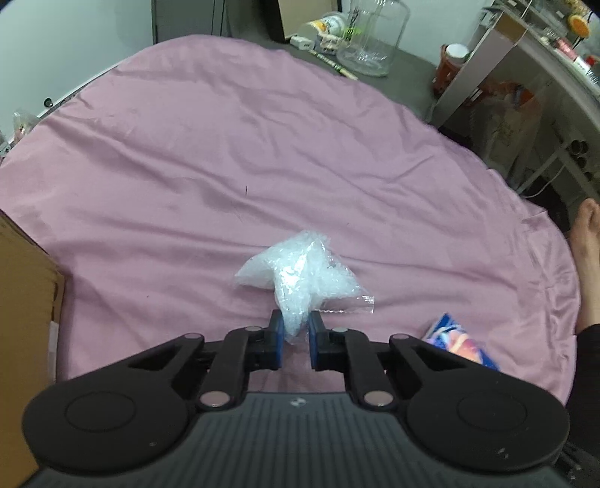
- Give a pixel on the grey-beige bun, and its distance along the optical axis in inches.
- No grey-beige bun in view, so I can't say.
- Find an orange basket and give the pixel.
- I don't see any orange basket in this image.
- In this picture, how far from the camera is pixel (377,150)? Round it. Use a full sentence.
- The camera depth at pixel (377,150) is 11 inches.
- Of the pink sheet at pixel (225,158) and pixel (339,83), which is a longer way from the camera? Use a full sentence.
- Comparing the pink sheet at pixel (225,158) with pixel (339,83), the object at greater depth is pixel (339,83).
